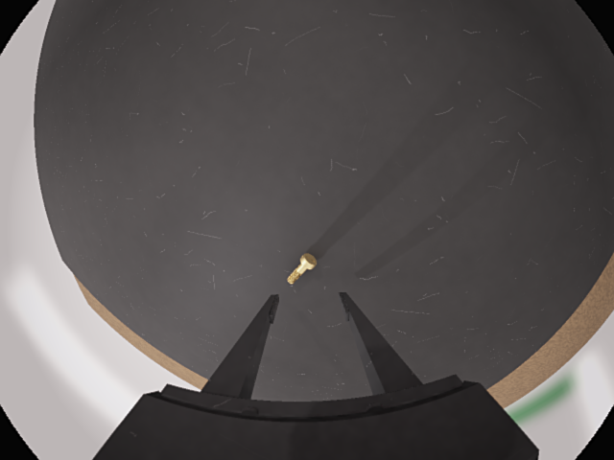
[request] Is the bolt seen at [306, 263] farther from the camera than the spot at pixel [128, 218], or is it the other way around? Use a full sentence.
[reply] Of the pair the bolt seen at [306, 263] and the spot at pixel [128, 218], the one farther out is the spot at pixel [128, 218].
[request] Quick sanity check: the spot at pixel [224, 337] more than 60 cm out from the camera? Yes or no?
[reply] No
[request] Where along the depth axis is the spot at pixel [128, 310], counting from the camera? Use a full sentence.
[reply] The spot at pixel [128, 310] is at a depth of 31.4 cm.
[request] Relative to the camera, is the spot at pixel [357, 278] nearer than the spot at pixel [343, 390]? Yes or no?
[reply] Yes
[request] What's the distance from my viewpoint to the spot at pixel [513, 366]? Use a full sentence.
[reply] The z-distance from the camera to the spot at pixel [513, 366] is 18.1 cm.
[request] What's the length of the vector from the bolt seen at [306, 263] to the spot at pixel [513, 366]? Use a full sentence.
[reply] The straight-line distance between the bolt seen at [306, 263] and the spot at pixel [513, 366] is 37.2 cm.
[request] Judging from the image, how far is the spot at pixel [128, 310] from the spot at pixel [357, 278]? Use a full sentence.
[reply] Going straight from the spot at pixel [128, 310] to the spot at pixel [357, 278] covers 44.1 cm.
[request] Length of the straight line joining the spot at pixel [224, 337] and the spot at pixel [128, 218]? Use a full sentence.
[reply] As the crow flies, the spot at pixel [224, 337] to the spot at pixel [128, 218] is 18.7 cm.
